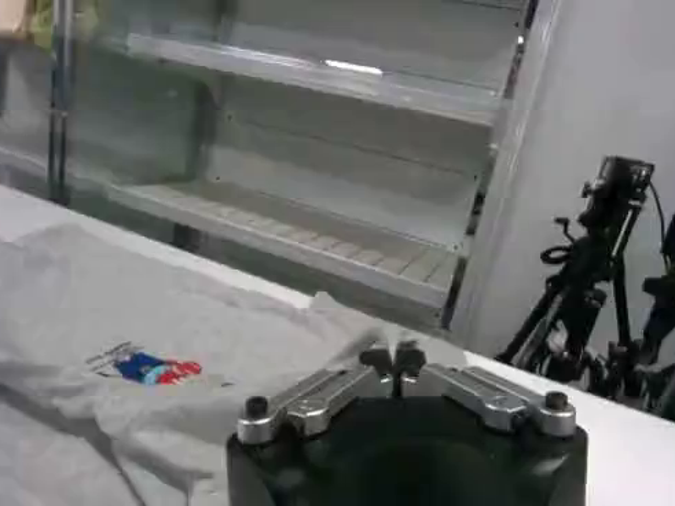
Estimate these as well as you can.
What's the depth of point (x=565, y=171) in this frame in metres? Digits only.
1.194
Point (x=10, y=149) vs point (x=650, y=129): is the first one nearer the camera? (Y/N)
N
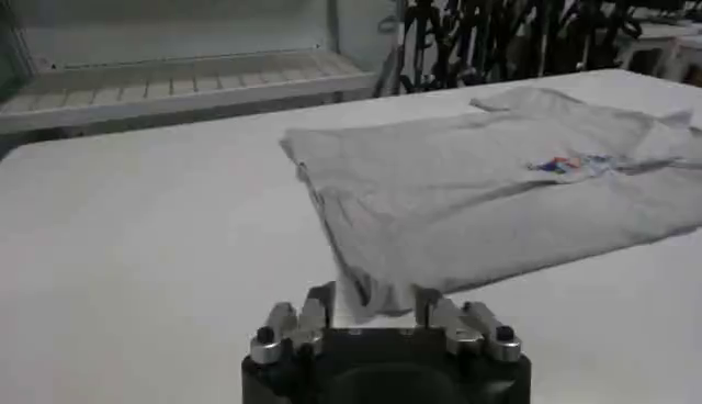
What's the depth of point (x=102, y=53) in this frame in metres? Digits only.
1.044
Point (x=527, y=186) vs point (x=386, y=48): is the first one nearer the camera? (Y/N)
Y
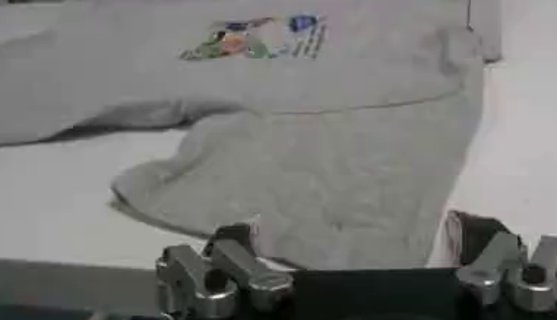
What's the depth of point (x=471, y=47) in this frame in metres? Digits only.
0.388
Point (x=509, y=72) vs point (x=107, y=189): is the first one nearer the camera? (Y/N)
N
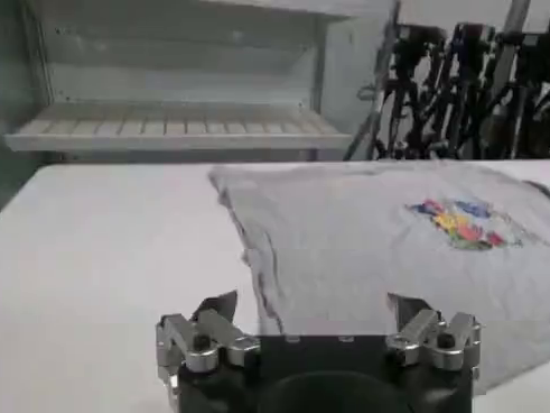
What's the depth of point (x=462, y=37) in this frame in metres? Digits only.
1.252
Point (x=506, y=218) vs point (x=478, y=301): is the first one nearer the camera? (Y/N)
N
